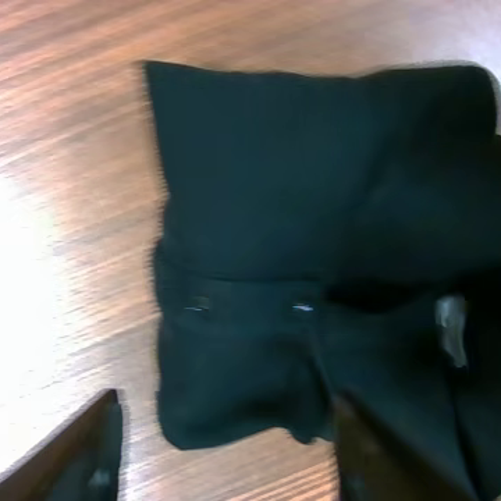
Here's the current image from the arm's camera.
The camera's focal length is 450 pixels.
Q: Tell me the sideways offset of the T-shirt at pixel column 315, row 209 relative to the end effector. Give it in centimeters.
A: The arm's lateral step to align the jaws with the T-shirt at pixel column 315, row 209 is 4.5 centimeters right.
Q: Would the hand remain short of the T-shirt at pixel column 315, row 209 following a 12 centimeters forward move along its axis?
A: Yes.
